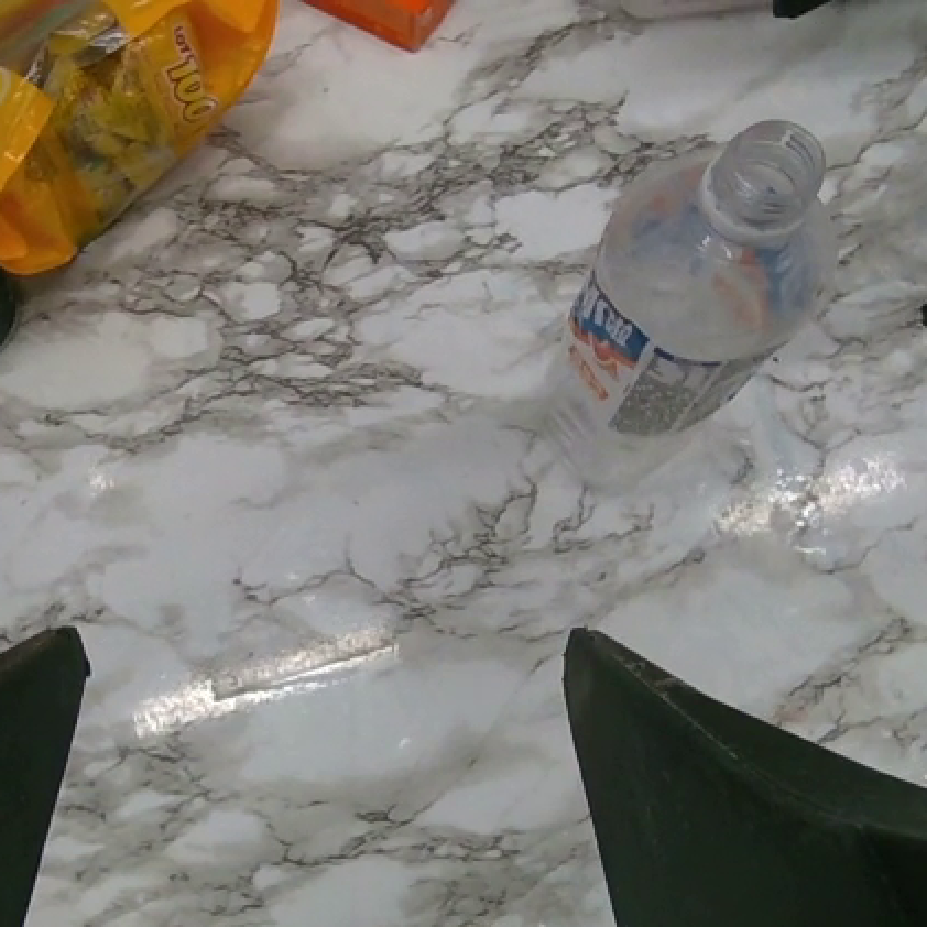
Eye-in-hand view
The distance from the camera to the labelled bottle near [714, 265] is 24.7 cm.
From the image, the width of the labelled bottle near [714, 265] is estimated at 6.5 cm.
